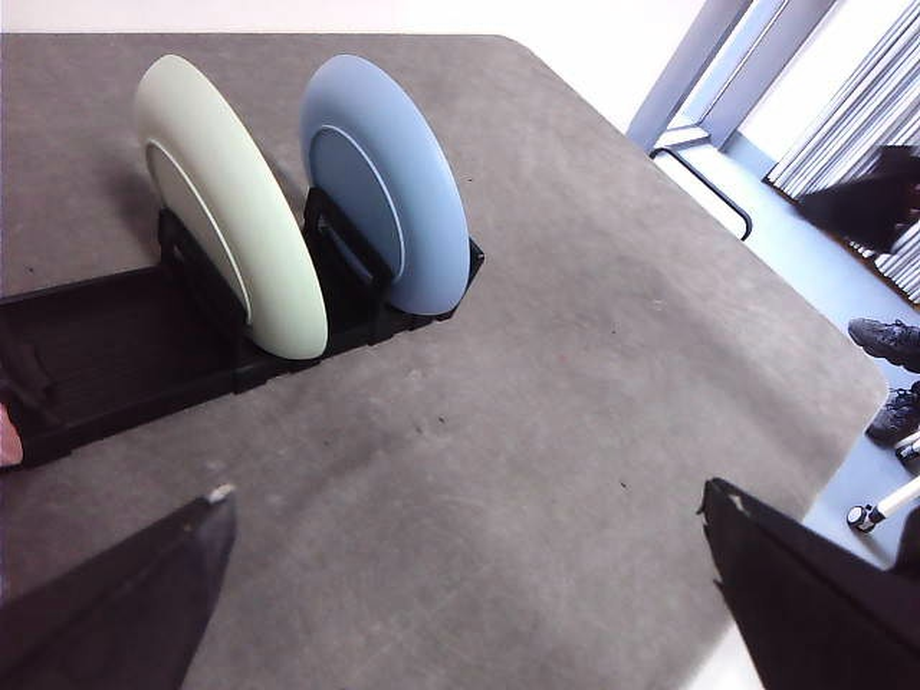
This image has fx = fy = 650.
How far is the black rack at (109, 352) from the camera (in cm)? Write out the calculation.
Real span ≈ 12.5 cm
Edge pixels: (175, 216), (238, 392)
Span in the image = sqrt((238 - 175)^2 + (392 - 216)^2) = 187 px
Distance from the camera = focal length * real span / span in the image = 650 * 12.5 / 187 = 43.4 cm
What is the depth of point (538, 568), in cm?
46.1
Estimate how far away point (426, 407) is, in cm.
51.8
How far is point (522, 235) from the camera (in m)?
0.736
